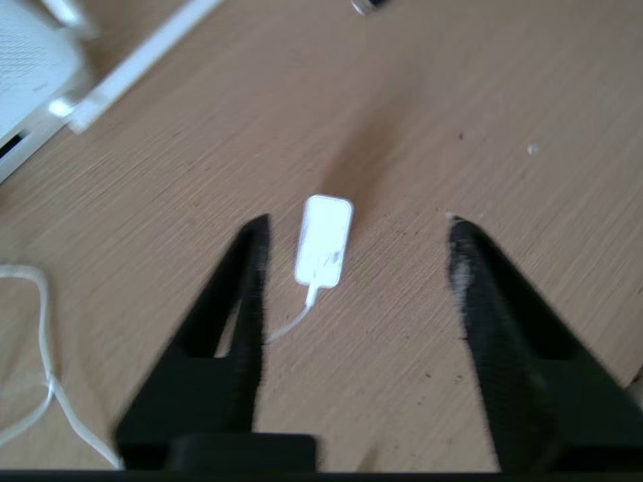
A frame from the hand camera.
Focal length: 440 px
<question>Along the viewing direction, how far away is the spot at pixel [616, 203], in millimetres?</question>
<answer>376</answer>
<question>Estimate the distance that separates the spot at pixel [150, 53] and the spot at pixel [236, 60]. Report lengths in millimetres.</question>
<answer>71</answer>
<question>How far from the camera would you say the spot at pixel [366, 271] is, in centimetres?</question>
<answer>33.5</answer>
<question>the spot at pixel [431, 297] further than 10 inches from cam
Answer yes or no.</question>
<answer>Yes</answer>
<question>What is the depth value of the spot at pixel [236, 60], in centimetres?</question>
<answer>37.6</answer>
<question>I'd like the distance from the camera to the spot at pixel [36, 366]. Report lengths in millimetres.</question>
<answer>291</answer>
